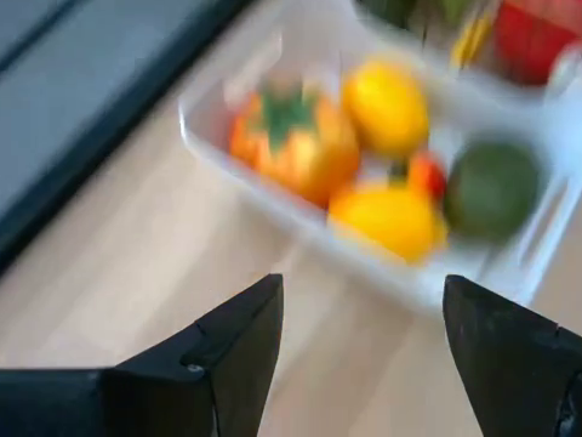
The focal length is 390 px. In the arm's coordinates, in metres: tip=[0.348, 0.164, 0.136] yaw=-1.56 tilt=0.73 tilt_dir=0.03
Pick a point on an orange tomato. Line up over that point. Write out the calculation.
Orange tomato: at (294, 137)
Where the gripper would land: (354, 340)
Offset right in the image ≈ -0.033 m
Offset up in the image ≈ 0.098 m
Image right, in the arm's axes = (cos(yaw), sin(yaw)) = (cos(-1.56), sin(-1.56)) = (0.011, -1.000)
Image up, in the arm's axes = (-sin(yaw), cos(yaw)) = (1.000, 0.011)
Move = offset right * image right + offset up * image up = -0.033 * (0.011, -1.000) + 0.098 * (1.000, 0.011) = (0.098, 0.034) m
New position = tip + move = (0.348, 0.164) + (0.098, 0.034) = (0.446, 0.198) m
Distance to move = sqrt(0.098^2 + 0.034^2) = 0.104 m
Lined up before moving (within 0.02 m)? 0.104 >= 0.02, so no
